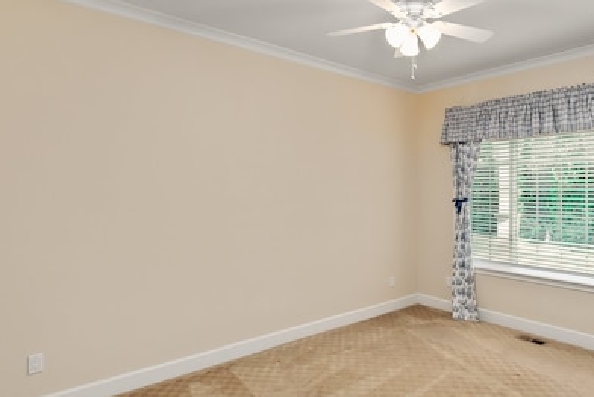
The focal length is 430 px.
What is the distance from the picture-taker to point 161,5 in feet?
9.97

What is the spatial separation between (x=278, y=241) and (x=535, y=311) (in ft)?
8.07

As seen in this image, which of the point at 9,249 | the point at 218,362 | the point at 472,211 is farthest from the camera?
the point at 472,211

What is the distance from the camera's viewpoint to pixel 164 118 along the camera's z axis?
10.7ft

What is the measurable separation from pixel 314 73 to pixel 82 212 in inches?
87.8

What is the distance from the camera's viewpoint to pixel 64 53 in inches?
115

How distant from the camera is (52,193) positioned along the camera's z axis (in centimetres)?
289

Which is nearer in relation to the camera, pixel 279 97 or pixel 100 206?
pixel 100 206

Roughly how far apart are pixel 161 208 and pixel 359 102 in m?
2.22

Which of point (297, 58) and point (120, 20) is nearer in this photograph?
point (120, 20)

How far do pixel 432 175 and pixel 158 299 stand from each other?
3047 millimetres

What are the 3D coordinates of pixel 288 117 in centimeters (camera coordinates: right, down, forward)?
(-5, -72, 390)

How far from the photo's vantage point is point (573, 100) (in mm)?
3358

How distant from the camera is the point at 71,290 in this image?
2964 mm

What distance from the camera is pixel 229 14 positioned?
3121mm

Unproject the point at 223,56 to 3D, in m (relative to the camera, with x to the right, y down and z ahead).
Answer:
(-0.54, -1.11, 3.53)

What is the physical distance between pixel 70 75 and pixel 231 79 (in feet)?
3.57

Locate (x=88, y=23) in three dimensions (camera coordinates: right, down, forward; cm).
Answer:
(-128, -110, 299)

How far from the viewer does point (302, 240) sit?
3998 millimetres

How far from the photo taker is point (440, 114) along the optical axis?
4.60 m

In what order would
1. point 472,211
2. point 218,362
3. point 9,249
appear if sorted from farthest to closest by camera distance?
point 472,211
point 218,362
point 9,249

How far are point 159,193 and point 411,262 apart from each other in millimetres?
2896

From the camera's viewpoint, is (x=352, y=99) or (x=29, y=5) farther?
(x=352, y=99)
